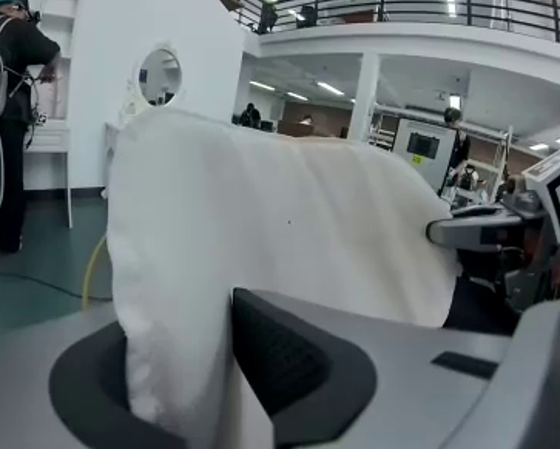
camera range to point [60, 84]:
0.98 m
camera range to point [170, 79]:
1.72 m
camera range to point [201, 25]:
1.67 m
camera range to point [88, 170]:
1.51 m
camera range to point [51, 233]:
1.07 m
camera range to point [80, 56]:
1.02 m
